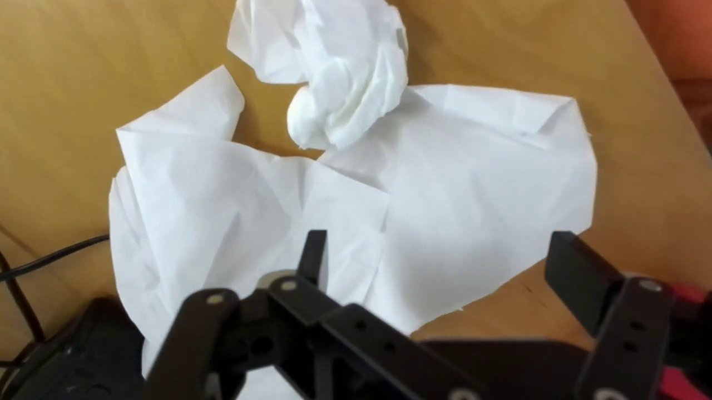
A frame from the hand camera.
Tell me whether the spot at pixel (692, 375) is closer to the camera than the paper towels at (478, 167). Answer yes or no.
yes

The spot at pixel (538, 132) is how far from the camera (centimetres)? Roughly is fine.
about 18 cm

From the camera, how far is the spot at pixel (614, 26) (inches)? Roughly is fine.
about 7 in

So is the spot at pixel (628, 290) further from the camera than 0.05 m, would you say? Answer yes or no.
yes

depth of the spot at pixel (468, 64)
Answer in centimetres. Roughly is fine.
about 19 cm

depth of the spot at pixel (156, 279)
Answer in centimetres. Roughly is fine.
about 21 cm

